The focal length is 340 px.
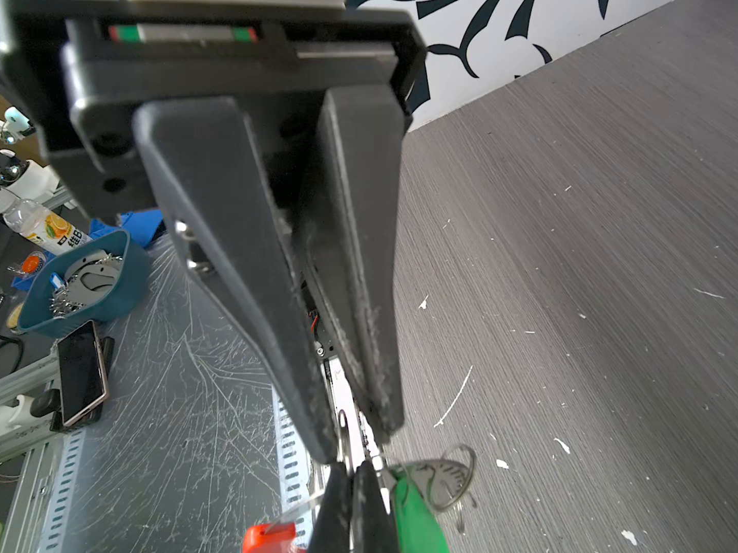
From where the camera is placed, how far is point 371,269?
8.5 centimetres

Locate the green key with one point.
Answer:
(419, 524)

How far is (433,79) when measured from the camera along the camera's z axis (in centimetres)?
65.4

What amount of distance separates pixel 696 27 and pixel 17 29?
2.645 feet

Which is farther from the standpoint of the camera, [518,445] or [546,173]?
[546,173]

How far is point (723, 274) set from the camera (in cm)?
37.9

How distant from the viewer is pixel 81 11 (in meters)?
0.068

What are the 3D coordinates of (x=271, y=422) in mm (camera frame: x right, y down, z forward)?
(-128, 178, 438)

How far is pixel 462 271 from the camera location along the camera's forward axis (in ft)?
1.537

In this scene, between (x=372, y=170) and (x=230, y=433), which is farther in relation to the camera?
(x=230, y=433)

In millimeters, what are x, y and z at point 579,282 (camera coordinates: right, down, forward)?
(245, 7, 416)

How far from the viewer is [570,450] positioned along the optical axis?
340 mm

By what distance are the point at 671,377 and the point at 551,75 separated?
0.478 meters

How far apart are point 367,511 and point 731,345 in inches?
17.40

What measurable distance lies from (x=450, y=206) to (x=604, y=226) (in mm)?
193

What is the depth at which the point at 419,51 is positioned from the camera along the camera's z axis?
0.104 metres

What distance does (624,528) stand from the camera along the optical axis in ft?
0.996

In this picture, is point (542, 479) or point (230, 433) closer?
point (542, 479)

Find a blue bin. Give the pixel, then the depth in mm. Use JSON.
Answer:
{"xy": [84, 290], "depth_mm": 641}
